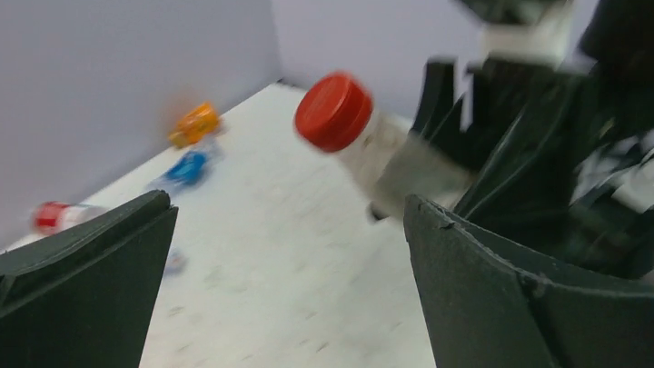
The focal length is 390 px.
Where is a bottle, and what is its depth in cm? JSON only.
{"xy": [343, 118], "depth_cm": 19.4}
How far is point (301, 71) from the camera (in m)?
1.051
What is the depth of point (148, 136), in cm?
83.2
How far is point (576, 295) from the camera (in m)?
0.056
